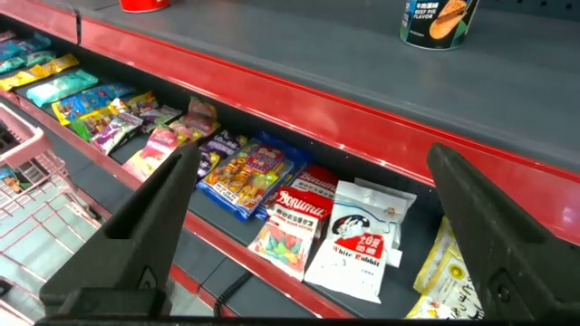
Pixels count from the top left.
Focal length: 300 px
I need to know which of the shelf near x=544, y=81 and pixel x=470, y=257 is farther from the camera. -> the shelf near x=544, y=81
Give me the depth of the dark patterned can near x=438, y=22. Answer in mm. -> approx. 284 mm
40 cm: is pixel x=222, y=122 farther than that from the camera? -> yes
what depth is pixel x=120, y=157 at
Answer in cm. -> approx. 82.6 cm
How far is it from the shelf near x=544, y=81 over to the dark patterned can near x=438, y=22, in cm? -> approx. 10.5 cm
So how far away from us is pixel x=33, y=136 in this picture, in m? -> approx. 0.546 m
